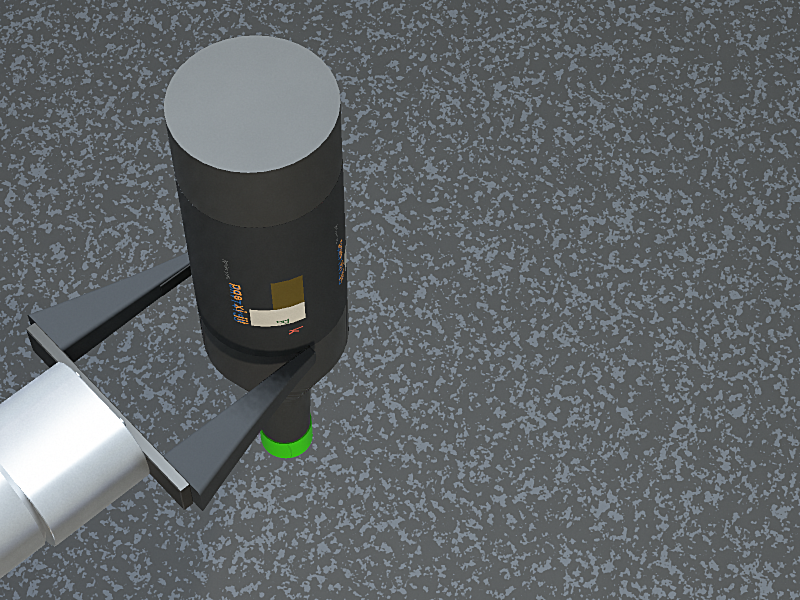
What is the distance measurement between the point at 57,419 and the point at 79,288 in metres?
1.13

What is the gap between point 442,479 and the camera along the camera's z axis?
1840 mm

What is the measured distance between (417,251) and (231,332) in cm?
109.3

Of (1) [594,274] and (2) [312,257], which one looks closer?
(2) [312,257]

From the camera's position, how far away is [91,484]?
2.642 ft

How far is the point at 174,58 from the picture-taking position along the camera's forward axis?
2026 millimetres

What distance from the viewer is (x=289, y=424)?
3.168ft

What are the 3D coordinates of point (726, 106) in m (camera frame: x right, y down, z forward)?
(0.372, -0.221, 1.991)

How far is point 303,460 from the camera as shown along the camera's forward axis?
185.0 cm

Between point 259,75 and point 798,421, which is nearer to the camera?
point 259,75

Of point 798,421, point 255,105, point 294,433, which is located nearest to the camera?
point 255,105

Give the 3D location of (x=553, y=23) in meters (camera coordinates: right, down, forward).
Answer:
(0.179, -0.322, 2.034)

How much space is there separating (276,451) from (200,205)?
0.26 metres

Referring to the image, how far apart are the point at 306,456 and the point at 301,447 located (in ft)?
2.83

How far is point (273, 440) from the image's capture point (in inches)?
38.78

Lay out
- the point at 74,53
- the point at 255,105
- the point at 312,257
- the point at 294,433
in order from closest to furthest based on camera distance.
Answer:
1. the point at 255,105
2. the point at 312,257
3. the point at 294,433
4. the point at 74,53

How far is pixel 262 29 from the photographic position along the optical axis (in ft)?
6.69

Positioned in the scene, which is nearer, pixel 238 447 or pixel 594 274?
pixel 238 447

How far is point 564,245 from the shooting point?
193.3 centimetres

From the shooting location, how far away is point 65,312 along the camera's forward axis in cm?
86.2

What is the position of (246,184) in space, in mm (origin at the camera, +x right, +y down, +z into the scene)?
(-65, -49, 740)

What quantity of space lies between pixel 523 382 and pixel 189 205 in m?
1.13
